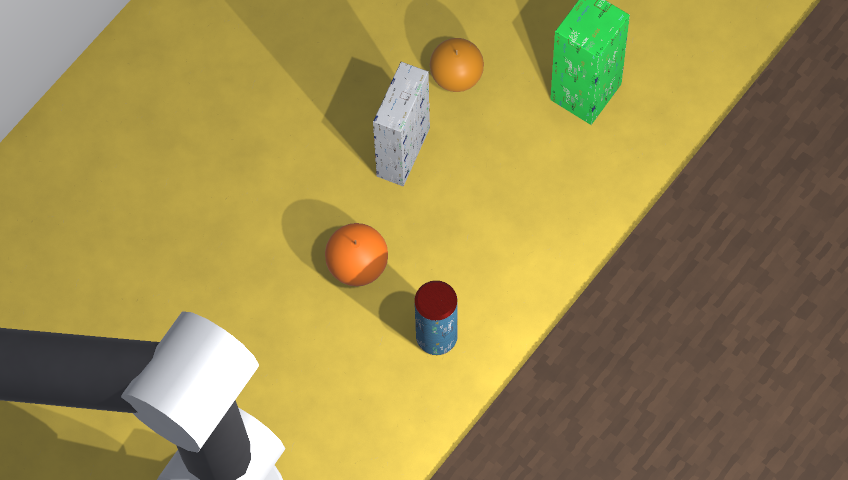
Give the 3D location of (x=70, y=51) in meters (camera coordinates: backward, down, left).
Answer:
(-3.784, -0.249, 0.467)

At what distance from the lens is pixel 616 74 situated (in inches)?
146.85

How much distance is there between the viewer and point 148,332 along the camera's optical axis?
144.42 inches

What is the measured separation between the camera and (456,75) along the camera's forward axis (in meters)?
3.738

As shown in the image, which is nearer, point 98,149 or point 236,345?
point 236,345

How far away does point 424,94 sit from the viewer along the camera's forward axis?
364.3 cm

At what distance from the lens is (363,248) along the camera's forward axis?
11.907ft

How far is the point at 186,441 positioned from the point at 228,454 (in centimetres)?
14.9

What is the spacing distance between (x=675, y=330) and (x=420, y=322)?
874mm

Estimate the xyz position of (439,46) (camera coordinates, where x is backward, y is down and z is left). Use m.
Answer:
(-3.756, -0.254, -0.020)

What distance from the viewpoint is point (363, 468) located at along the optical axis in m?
3.596

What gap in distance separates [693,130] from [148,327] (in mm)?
758

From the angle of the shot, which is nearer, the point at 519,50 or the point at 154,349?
the point at 154,349

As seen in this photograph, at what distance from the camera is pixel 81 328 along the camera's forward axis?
144.54 inches

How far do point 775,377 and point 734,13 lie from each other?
712 millimetres

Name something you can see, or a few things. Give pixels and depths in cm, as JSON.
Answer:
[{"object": "can", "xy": [436, 317], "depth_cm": 352.9}]

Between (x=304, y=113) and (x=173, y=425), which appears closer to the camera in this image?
(x=173, y=425)

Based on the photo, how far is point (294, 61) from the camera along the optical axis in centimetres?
381.1
